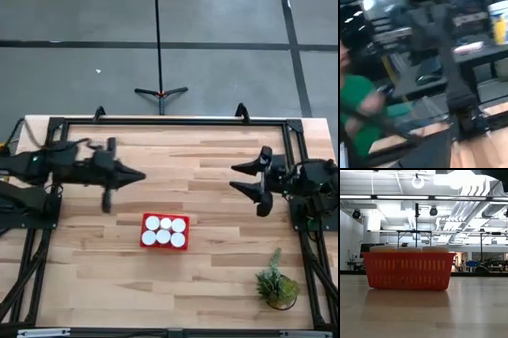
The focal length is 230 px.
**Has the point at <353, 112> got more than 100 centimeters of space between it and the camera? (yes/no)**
no

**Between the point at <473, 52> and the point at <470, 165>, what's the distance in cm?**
79 centimeters

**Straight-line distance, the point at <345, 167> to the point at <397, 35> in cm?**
48 centimeters

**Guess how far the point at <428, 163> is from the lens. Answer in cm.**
7 centimeters

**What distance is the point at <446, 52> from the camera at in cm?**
71 centimeters

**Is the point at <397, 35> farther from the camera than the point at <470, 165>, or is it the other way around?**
the point at <470, 165>

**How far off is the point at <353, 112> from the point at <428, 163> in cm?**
67 centimeters

